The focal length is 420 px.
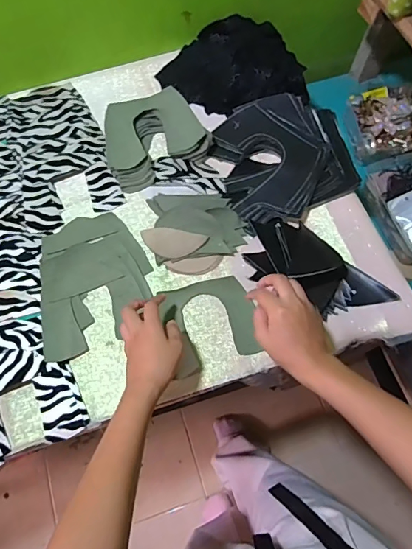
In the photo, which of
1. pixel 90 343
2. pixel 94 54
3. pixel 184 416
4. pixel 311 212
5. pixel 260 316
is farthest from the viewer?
pixel 184 416

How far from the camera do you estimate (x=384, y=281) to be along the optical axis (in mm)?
616

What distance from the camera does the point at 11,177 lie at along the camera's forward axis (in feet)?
2.198

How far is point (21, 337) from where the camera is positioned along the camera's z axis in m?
0.579

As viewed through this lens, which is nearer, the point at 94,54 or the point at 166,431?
the point at 94,54

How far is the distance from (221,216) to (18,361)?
35.1 cm

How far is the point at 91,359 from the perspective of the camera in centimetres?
58.2

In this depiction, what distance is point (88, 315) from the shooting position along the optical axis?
0.602 m

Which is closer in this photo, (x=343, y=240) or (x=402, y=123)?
(x=343, y=240)

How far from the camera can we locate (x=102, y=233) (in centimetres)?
64.5

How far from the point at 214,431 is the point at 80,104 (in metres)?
0.960

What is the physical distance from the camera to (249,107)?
0.697 metres

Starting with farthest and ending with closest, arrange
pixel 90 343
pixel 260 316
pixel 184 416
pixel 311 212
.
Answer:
pixel 184 416 > pixel 311 212 > pixel 90 343 > pixel 260 316

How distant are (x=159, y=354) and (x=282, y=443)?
0.898 metres

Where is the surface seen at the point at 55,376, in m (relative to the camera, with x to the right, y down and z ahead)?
(-0.203, 0.136, 0.565)

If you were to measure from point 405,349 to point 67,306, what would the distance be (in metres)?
0.551

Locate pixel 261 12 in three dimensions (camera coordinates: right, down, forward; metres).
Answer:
(0.108, -0.513, 0.785)

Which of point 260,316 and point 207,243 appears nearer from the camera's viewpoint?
point 260,316

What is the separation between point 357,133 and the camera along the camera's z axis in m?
0.827

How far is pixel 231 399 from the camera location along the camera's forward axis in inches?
50.57

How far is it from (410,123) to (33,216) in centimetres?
71.6

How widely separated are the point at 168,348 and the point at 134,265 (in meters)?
0.180

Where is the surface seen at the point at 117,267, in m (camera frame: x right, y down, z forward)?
(-0.133, -0.012, 0.618)
